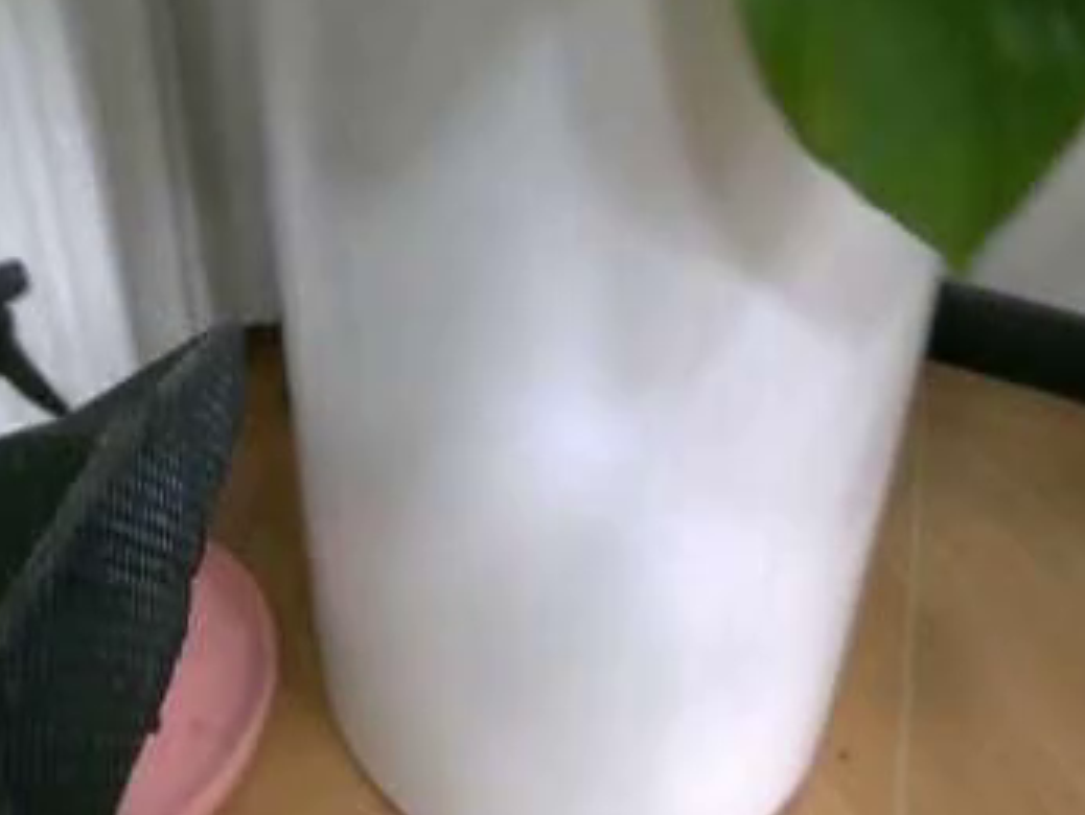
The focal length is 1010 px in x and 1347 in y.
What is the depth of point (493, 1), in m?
0.35
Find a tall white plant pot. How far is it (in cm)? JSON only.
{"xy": [553, 362], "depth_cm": 40.7}
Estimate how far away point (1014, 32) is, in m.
0.27
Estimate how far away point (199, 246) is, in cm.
72.3
